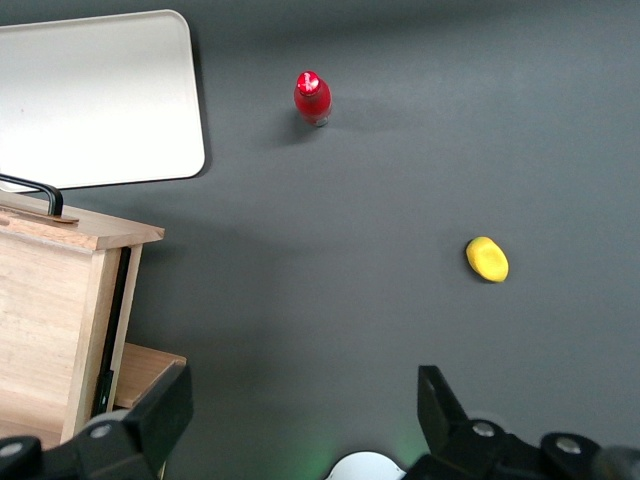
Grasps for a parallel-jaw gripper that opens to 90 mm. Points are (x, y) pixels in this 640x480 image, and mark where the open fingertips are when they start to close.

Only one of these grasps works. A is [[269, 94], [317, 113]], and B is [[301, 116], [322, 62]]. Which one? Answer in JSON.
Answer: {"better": "B", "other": "slips"}

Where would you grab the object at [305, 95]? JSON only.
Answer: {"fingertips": [[286, 80], [334, 100]]}

